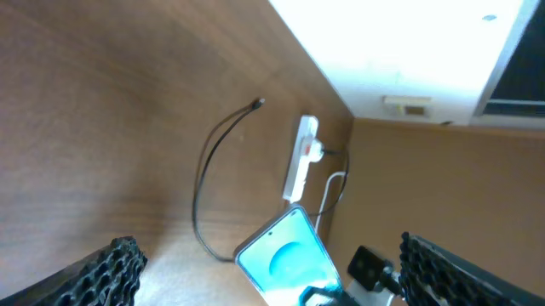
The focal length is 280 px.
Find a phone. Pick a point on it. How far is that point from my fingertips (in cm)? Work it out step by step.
Where the fingertips would meet: at (270, 250), depth ≈ 9.5 cm
Phone: at (283, 259), depth ≈ 24.4 cm
Ahead = object depth - fingertip depth = 24.4 - 9.5 = 14.9 cm
Right of the fingertips ≈ 1.0 cm
Down from the fingertips ≈ 6.0 cm
Straight-line distance = √(ahead² + right² + down²) = √(14.9² + 1.0² + 6.0²) = 16.1 cm
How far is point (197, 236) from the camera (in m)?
0.431
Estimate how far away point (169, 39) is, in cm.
33.8
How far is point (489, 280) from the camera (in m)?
0.063
